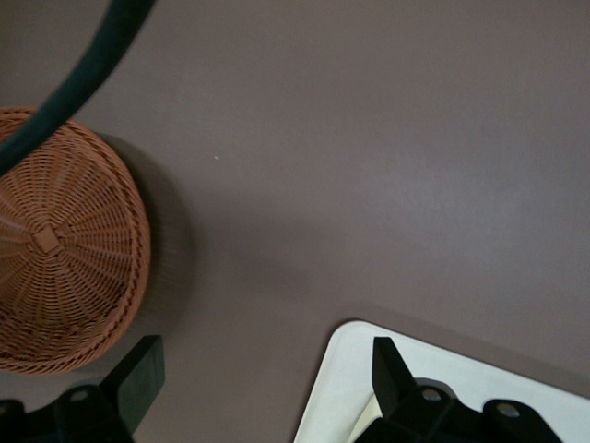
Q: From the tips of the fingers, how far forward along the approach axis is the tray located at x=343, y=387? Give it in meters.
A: 0.222 meters.
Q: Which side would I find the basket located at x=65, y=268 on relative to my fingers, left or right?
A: Left.
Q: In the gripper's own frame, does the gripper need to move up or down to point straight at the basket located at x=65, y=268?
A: Down.
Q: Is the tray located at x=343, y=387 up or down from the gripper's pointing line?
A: Down.
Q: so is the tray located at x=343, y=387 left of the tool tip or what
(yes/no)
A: No.
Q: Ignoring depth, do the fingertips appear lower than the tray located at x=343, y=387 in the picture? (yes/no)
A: No.
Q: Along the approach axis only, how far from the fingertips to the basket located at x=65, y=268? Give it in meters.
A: 0.256 meters.
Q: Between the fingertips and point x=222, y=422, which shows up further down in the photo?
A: Point x=222, y=422.
